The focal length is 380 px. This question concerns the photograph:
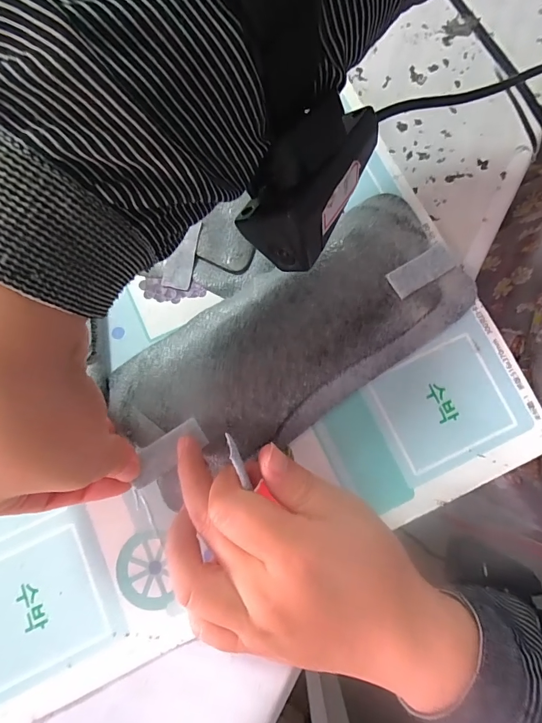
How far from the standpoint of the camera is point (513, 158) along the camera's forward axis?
0.868 feet

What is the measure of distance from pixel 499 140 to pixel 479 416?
0.648ft

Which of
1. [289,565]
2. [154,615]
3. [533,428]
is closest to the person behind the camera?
[289,565]

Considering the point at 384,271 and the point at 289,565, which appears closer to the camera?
the point at 289,565

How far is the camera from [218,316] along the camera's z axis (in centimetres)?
23.7

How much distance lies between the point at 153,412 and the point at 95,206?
0.486 ft

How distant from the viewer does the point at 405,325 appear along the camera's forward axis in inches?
9.24

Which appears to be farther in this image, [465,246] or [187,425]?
[465,246]

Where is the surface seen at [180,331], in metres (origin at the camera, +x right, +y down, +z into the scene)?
(-0.057, -0.019, 0.238)

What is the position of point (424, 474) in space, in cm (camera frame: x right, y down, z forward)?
(9.1, 6.7, 22.5)

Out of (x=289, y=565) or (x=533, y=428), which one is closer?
(x=289, y=565)

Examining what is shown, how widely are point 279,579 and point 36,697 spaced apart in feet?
0.51

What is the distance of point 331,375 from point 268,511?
9.0 cm

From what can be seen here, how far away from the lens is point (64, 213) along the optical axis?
9.3cm

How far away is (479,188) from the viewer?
0.26m

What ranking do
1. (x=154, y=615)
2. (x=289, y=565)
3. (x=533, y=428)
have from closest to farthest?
(x=289, y=565) → (x=154, y=615) → (x=533, y=428)

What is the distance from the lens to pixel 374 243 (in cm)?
24.2

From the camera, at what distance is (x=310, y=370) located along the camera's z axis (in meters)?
0.23

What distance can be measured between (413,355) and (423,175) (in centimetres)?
12.9

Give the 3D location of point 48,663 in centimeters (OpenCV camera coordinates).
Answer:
(-11.8, 16.1, 20.2)

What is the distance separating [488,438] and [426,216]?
5.82 inches

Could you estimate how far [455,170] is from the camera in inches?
10.38

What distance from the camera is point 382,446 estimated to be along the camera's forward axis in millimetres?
232
